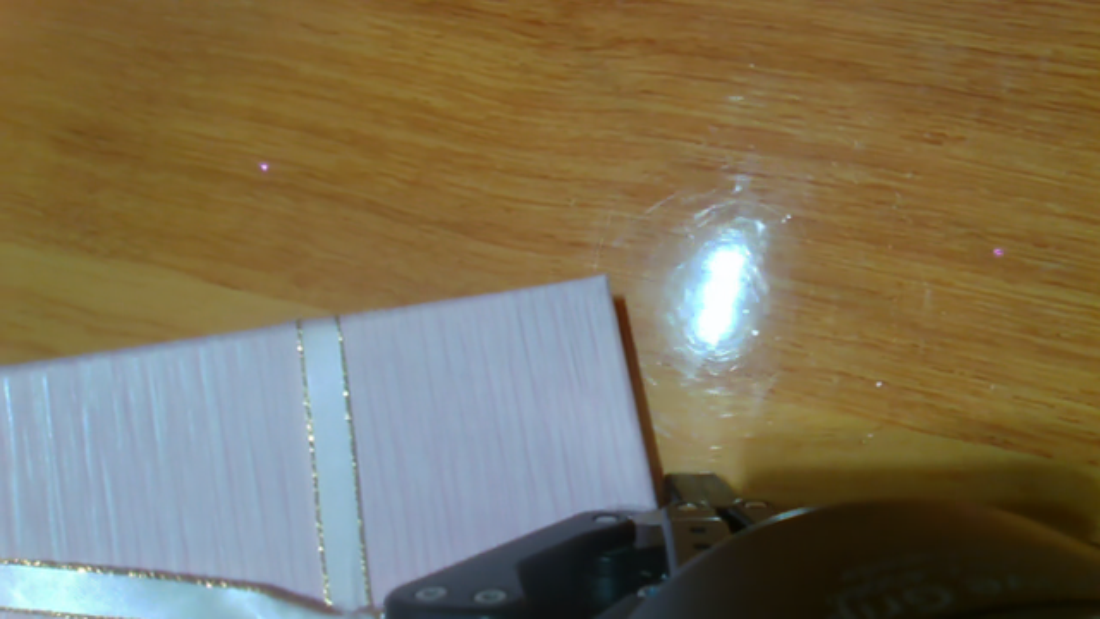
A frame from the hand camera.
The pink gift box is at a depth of 0.197 m.
